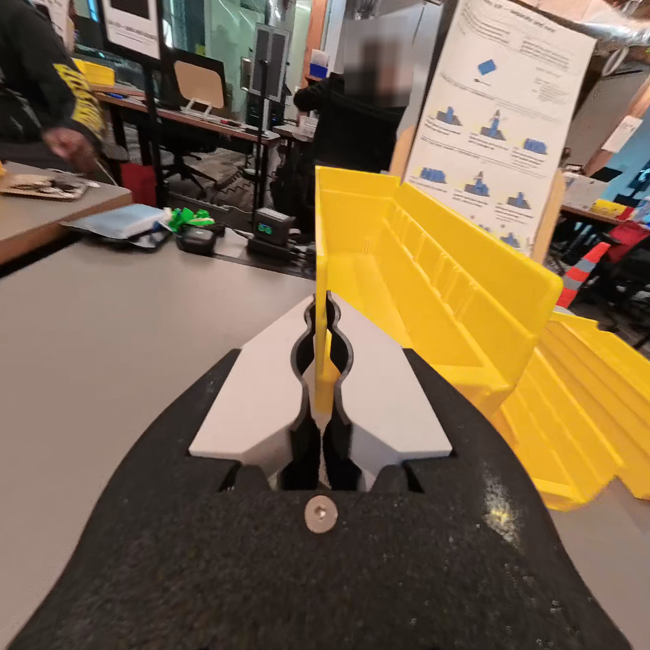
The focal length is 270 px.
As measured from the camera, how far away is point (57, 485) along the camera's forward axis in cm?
22.3

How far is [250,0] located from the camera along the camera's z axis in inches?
166.39

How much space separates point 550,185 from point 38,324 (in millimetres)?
848

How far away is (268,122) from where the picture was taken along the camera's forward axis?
4.463 m

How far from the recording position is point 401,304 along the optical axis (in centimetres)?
27.5

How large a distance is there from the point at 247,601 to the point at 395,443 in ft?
0.132

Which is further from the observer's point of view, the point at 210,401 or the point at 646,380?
the point at 646,380

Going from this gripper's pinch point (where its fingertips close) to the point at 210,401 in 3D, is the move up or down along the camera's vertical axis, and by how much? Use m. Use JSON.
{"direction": "down", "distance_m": 0.036}

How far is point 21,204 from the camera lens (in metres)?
0.499

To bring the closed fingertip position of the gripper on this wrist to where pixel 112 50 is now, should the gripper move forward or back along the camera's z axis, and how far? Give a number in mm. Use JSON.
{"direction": "forward", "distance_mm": 592}

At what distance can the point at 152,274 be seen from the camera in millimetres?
477

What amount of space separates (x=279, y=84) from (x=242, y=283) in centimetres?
168.0

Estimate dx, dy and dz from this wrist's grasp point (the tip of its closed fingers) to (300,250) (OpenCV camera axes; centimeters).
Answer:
(-6.0, -16.7, 50.6)

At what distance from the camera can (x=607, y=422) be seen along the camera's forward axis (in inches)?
15.11

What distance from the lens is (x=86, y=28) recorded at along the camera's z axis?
15.152ft

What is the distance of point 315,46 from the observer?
3.868 metres

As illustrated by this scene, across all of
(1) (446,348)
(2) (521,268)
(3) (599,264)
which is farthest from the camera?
(3) (599,264)

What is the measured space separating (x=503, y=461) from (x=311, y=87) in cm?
198.5

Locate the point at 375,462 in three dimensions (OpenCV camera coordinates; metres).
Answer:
(0.013, 0.035, 0.069)

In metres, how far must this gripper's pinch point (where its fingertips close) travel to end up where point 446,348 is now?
0.098

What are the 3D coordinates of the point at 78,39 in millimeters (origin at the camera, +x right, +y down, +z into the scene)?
(-4139, -4798, 4576)

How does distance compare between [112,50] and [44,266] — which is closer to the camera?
[44,266]

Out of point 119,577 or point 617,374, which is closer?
point 119,577

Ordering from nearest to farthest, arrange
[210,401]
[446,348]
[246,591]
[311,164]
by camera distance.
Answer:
[246,591], [210,401], [446,348], [311,164]

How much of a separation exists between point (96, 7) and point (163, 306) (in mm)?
916

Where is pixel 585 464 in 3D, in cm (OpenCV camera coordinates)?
(26.0, 14.0, 27.2)

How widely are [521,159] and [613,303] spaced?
3627 mm
